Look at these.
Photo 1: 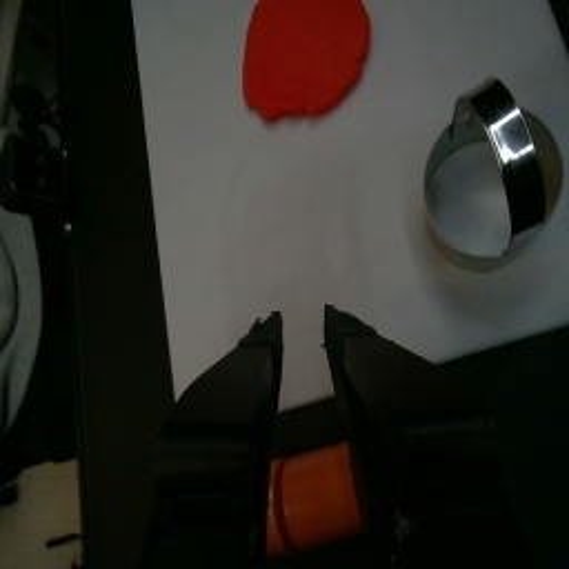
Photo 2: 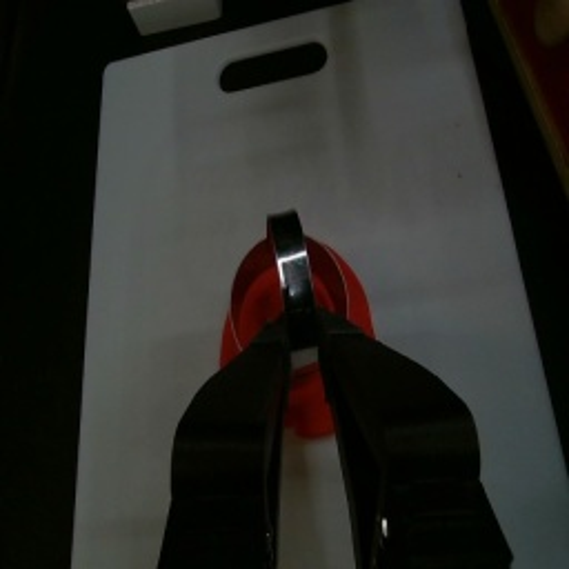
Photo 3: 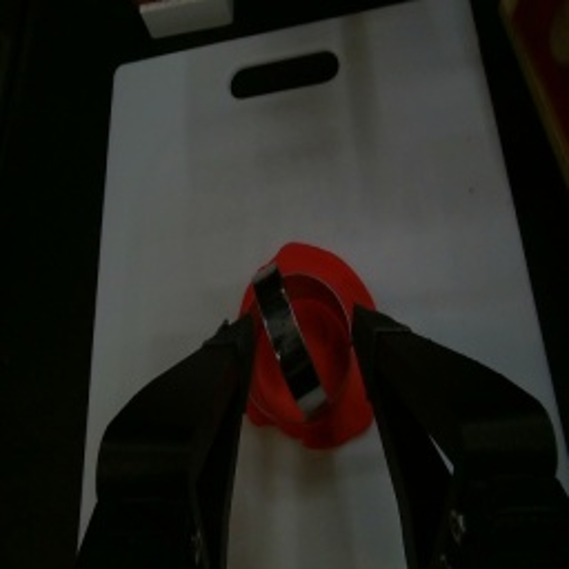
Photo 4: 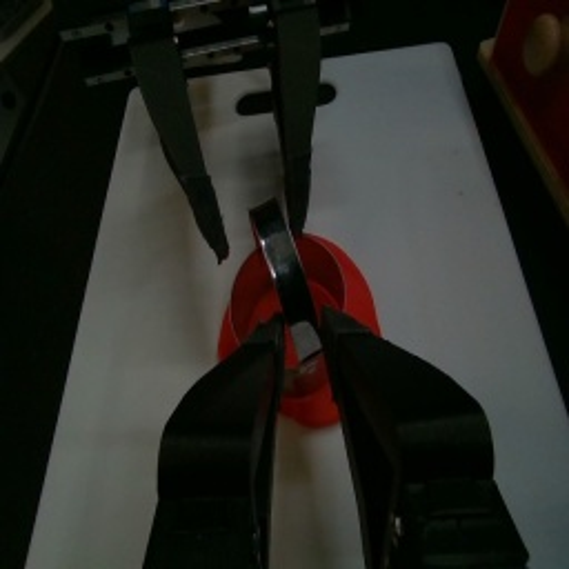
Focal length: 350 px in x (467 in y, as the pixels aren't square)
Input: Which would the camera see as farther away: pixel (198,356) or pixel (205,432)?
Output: pixel (198,356)
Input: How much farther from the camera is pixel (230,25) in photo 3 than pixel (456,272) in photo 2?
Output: 72 millimeters
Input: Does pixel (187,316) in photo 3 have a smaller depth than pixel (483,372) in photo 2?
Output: no
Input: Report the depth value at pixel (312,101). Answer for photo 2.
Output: 243 millimeters
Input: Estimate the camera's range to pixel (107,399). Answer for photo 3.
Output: 218 millimeters
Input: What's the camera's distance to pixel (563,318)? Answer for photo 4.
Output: 190 millimeters
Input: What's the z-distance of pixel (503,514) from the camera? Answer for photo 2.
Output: 172 millimeters
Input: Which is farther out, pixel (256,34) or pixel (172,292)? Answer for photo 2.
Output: pixel (256,34)
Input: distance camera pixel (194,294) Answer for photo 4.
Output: 219 millimeters
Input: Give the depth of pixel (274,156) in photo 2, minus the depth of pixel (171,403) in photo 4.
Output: 45 millimeters
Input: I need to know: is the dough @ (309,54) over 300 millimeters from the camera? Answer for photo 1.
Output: no
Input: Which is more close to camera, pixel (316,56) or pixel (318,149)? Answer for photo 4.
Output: pixel (316,56)
